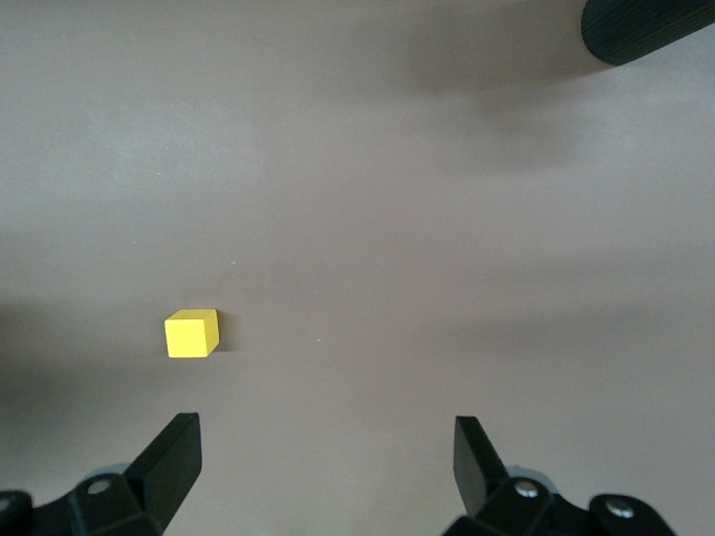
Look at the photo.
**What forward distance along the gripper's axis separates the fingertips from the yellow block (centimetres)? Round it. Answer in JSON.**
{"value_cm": 36}

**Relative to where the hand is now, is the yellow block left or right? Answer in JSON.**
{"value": "left"}

